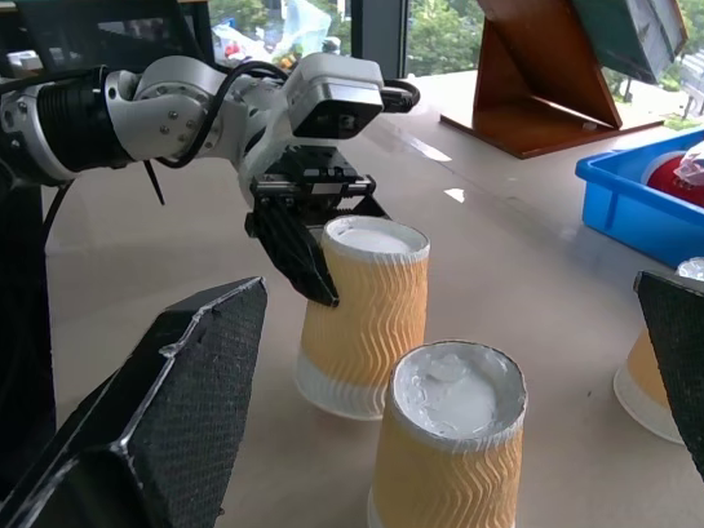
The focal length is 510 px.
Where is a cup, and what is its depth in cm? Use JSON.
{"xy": [450, 455], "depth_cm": 18.3}
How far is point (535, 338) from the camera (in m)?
0.350
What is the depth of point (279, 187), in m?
0.289
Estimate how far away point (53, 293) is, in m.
0.361
